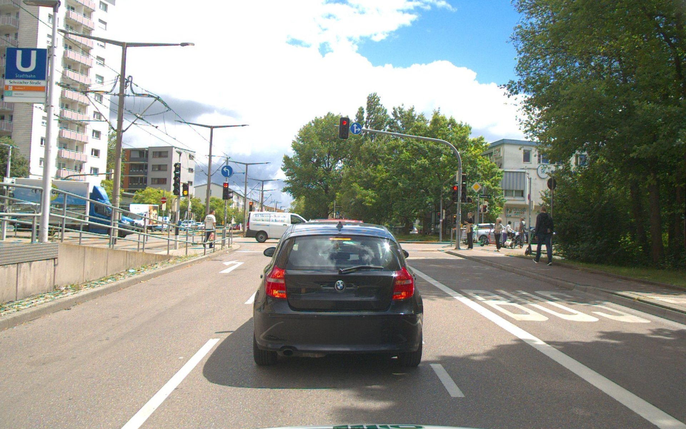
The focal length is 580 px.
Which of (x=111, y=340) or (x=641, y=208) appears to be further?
(x=641, y=208)

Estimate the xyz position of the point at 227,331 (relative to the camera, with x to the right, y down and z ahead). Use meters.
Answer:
(-1.58, 1.51, 7.56)

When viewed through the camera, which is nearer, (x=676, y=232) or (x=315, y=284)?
(x=315, y=284)

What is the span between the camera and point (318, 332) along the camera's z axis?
5110mm

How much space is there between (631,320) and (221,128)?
4749cm

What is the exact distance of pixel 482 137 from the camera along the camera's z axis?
5806 centimetres

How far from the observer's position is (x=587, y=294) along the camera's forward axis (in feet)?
40.3

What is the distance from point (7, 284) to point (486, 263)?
1557 cm

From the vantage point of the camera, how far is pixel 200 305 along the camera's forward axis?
9661 millimetres

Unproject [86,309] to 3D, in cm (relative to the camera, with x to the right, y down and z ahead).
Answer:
(-414, 148, 912)

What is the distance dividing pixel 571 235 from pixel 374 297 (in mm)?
18659

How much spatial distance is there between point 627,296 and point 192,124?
46.8m

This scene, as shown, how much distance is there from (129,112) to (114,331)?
1884cm

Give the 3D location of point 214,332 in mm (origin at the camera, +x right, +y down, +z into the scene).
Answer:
(-1736, 1500, 7491)

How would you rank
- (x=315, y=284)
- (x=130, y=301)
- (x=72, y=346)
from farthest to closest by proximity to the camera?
(x=130, y=301), (x=72, y=346), (x=315, y=284)

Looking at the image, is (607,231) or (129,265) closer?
(129,265)

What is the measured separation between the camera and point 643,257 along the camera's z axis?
19933mm

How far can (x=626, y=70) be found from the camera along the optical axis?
55.4 ft

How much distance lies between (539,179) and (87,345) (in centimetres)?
6202

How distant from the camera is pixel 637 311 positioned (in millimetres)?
10064

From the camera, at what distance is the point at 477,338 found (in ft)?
24.3

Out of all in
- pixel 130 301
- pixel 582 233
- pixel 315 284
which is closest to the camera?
pixel 315 284

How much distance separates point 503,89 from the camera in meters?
16.8
